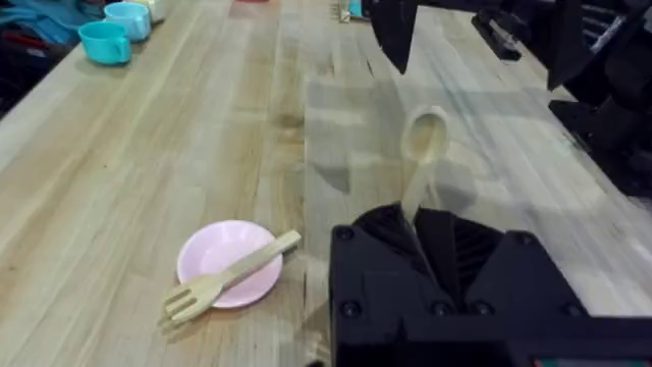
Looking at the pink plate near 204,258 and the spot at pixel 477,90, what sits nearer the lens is the pink plate near 204,258.
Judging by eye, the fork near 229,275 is 10.7 inches from the camera.
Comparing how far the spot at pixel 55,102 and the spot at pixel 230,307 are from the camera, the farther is the spot at pixel 55,102.
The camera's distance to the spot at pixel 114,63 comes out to 19.1 inches.
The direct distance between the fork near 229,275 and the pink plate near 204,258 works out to 1.3 inches.
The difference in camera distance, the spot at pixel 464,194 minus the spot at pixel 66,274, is 5.1 inches.
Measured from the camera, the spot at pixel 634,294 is 13.1 inches away.
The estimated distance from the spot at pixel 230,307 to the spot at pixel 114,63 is 15.4 inches.
